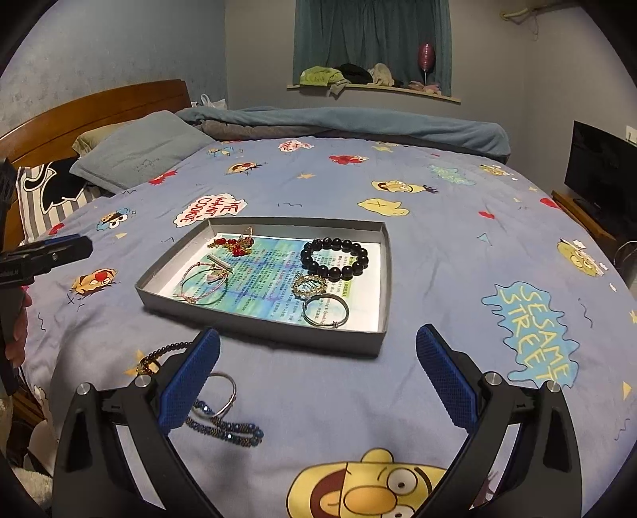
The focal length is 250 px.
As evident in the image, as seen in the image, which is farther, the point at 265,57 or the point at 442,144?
the point at 265,57

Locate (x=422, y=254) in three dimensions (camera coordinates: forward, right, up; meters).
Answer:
(0.319, 0.149, 0.009)

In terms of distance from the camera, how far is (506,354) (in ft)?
0.59

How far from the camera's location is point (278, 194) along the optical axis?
0.53 metres

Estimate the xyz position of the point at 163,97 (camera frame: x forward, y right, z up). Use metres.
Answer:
(1.174, -1.053, 1.134)

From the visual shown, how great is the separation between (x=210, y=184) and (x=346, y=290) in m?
0.55

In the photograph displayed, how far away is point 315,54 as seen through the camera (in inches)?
72.23

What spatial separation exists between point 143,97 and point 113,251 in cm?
138.7

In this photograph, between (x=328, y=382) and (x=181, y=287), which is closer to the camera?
(x=328, y=382)

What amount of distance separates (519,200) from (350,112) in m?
0.88

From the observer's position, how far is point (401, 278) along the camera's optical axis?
283 millimetres

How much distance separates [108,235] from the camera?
430mm

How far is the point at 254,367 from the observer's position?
0.20 meters

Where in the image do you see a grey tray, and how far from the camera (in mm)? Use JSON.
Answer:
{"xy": [263, 331], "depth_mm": 214}

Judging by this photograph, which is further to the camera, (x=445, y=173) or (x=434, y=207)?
(x=445, y=173)

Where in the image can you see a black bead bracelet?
[335, 259]

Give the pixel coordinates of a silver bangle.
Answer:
(325, 311)

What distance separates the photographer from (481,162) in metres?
0.79

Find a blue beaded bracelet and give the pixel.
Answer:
[227, 428]

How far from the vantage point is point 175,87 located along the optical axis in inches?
49.16

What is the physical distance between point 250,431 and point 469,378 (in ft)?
0.52
